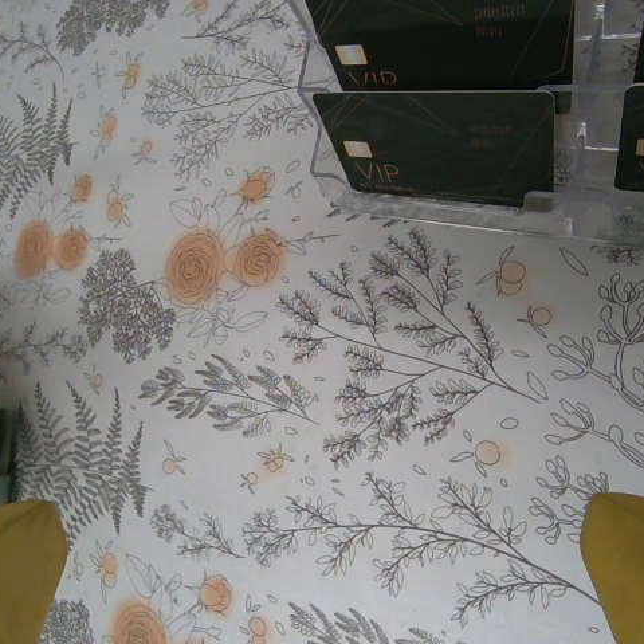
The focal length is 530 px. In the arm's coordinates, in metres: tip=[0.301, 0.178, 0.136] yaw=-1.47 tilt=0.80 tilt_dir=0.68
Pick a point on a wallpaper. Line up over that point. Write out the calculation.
Wallpaper: pixel (319, 423)
Spot straight below the gripper: (477, 470)
Error right in the picture ~ -0.067 m
Error up in the picture ~ 0.020 m
Picture right, in the arm's axes = (cos(yaw), sin(yaw)) = (cos(-1.47), sin(-1.47)) = (0.101, -0.995)
Picture up, in the arm's axes = (-sin(yaw), cos(yaw)) = (0.995, 0.101)
Move = error right * picture right + error up * picture up = -0.067 * (0.101, -0.995) + 0.020 * (0.995, 0.101) = (0.013, 0.069) m
Goal = tip + move = (0.301, 0.178) + (0.013, 0.069) = (0.314, 0.247) m
Distance to move = sqrt(0.013**2 + 0.069**2) = 0.070 m
Lined up to begin with (within 0.02 m)? 0.070 >= 0.02, so no
